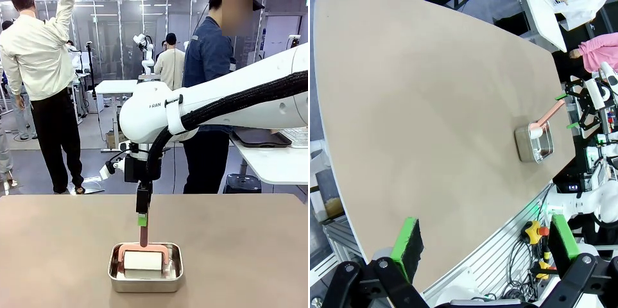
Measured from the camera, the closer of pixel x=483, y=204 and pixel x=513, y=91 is pixel x=483, y=204.
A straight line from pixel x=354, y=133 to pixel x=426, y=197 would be 6.8 inches long.
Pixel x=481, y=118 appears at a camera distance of 22.9 inches.
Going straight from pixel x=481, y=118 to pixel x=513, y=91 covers 8.7 inches.
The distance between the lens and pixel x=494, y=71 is 26.1 inches.
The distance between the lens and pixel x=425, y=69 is 18.1 inches.
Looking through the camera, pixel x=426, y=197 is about 16.5 inches away.
